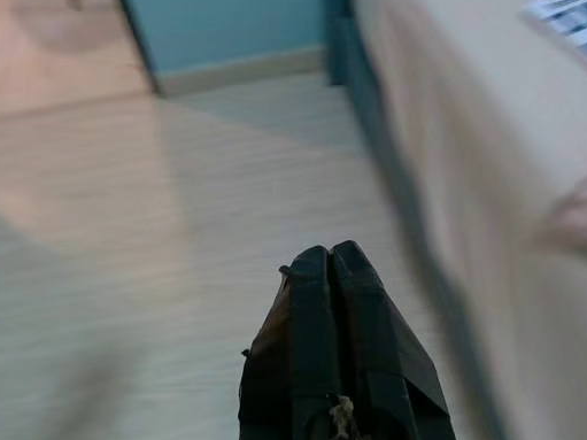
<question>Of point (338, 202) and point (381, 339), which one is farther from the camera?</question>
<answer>point (338, 202)</answer>
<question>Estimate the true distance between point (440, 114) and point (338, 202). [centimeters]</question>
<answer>41.0 cm</answer>
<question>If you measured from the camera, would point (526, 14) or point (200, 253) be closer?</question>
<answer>point (526, 14)</answer>
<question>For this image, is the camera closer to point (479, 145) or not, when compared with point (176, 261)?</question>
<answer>yes</answer>
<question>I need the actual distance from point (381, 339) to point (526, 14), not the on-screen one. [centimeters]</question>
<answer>59.7 cm</answer>
